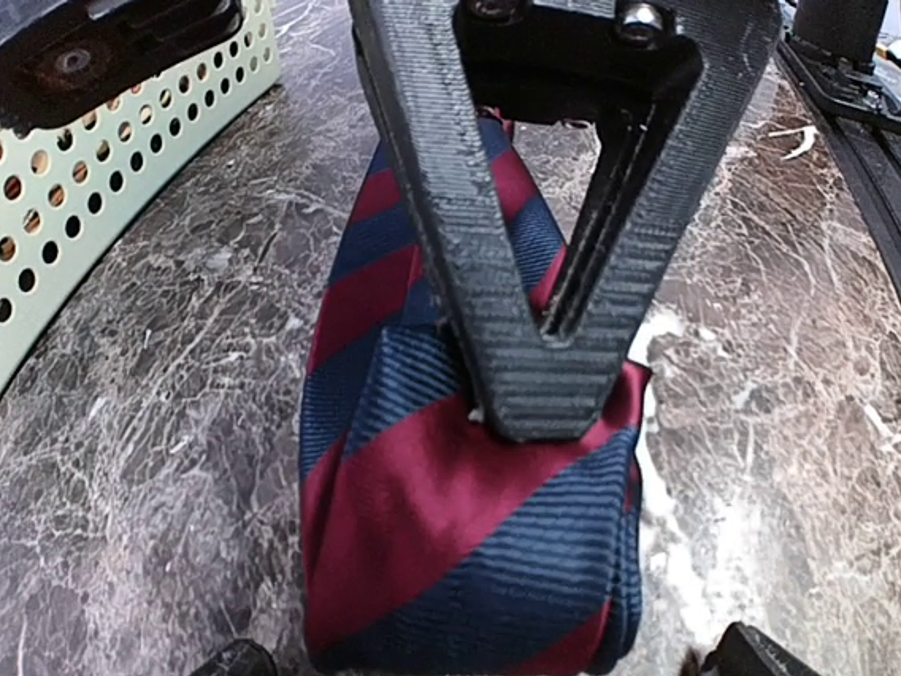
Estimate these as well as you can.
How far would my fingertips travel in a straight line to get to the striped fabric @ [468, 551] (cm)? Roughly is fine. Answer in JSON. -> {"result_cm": 4}
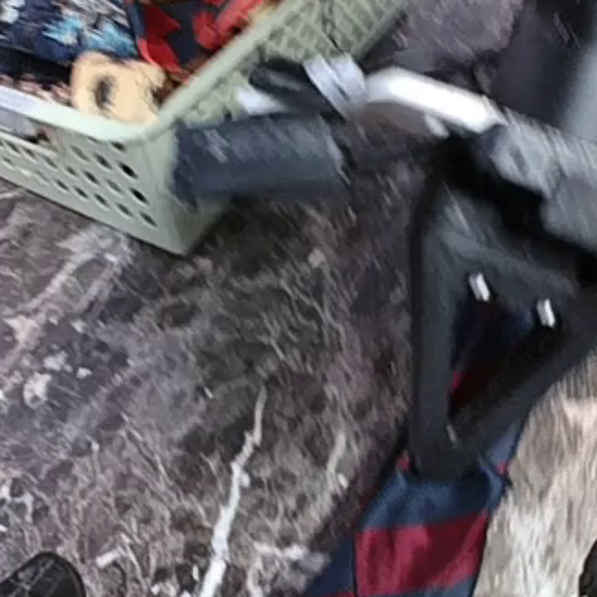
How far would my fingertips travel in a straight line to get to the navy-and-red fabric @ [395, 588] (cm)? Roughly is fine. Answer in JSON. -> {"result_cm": 9}
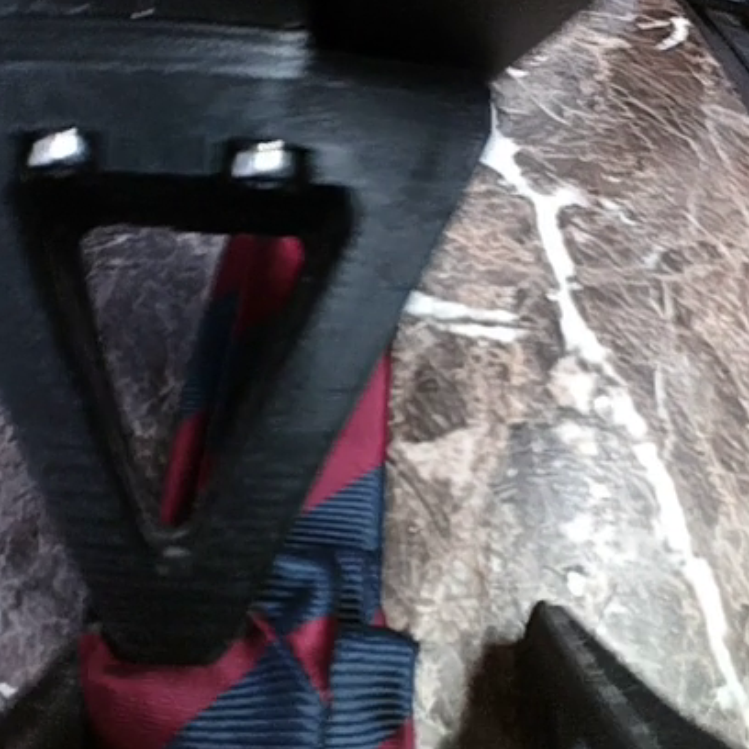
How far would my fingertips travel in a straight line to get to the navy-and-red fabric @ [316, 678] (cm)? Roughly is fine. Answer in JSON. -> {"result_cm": 2}
